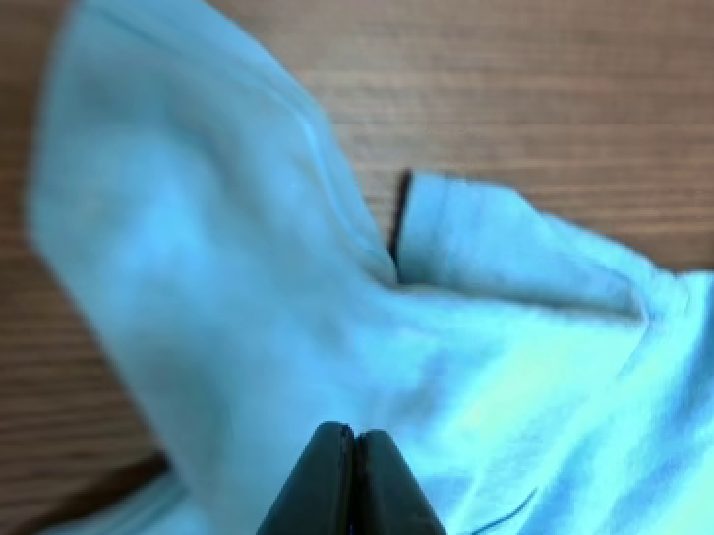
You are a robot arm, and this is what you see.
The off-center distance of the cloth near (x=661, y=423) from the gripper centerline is 3.9 inches right.
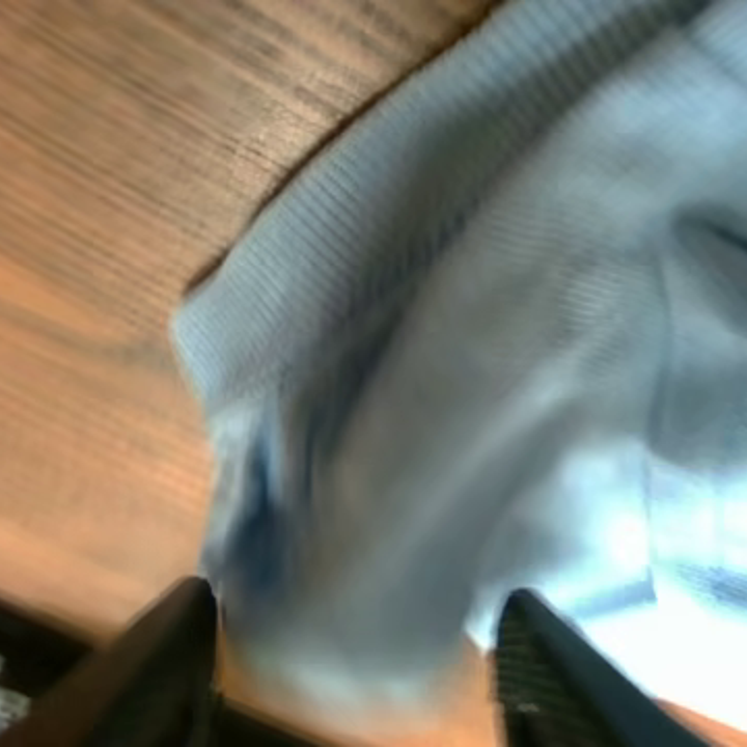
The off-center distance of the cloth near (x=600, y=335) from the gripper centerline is 1.2 inches right.
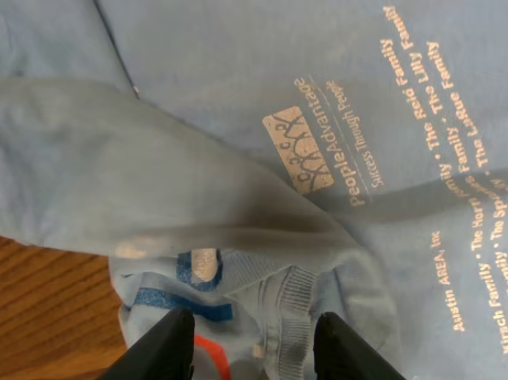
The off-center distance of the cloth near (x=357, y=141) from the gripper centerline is 1.8 inches right.
